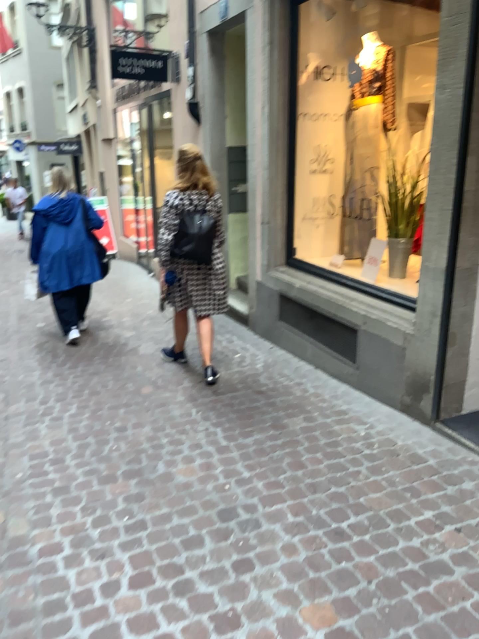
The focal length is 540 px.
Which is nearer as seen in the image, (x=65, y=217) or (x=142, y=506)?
(x=142, y=506)

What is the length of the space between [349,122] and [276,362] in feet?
6.21

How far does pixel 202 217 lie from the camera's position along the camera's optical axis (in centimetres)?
354

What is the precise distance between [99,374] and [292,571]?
8.22ft

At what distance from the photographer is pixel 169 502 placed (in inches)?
93.2

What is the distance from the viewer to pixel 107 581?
1.91m

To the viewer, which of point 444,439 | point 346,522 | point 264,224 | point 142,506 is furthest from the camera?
point 264,224

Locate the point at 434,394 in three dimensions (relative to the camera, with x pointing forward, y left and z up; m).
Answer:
(2.84, -1.04, -0.43)

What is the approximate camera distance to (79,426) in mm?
3158

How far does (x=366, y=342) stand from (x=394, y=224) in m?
0.97

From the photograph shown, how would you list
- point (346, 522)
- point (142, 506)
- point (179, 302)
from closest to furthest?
point (346, 522), point (142, 506), point (179, 302)

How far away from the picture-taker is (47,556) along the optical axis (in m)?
2.07

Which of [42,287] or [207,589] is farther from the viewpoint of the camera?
[42,287]

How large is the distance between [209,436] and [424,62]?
3.90 m

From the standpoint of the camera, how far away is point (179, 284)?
3.72 meters

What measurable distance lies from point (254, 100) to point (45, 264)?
229cm

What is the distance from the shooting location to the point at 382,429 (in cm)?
292

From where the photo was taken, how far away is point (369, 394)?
3.37 m

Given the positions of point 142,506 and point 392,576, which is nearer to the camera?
point 392,576

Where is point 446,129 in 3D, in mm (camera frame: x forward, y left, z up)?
(2506, -974, 855)

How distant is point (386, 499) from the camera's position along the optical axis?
90.4 inches

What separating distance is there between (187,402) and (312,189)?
217 cm

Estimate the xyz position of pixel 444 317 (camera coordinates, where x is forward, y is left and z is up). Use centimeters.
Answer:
(269, -103, -2)
